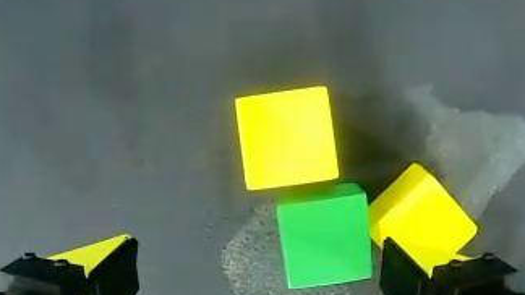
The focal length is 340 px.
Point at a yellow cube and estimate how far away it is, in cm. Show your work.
Position in the image: (287, 141)
Opposite edges: (240, 145), (333, 132)
Apparent size = √((333 − 240)² + (145 − 132)²) = 94 px
True size ≈ 2.9 cm
Depth = focal length × true size ÷ apparent size = 340 × 2.9 ÷ 94 = 10.5 cm
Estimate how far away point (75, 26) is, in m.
0.142
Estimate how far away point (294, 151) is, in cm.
10.4
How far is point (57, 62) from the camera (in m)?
0.142
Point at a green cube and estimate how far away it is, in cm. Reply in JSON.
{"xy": [323, 222], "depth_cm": 10.1}
